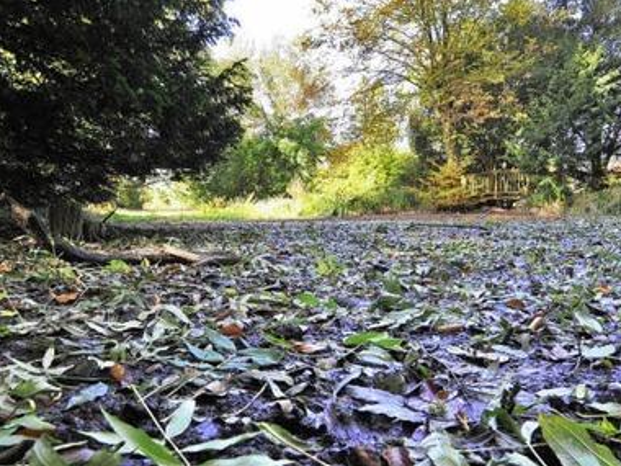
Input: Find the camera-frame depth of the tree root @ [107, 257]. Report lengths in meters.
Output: The camera sees the tree root @ [107, 257] at a depth of 2.40 m.
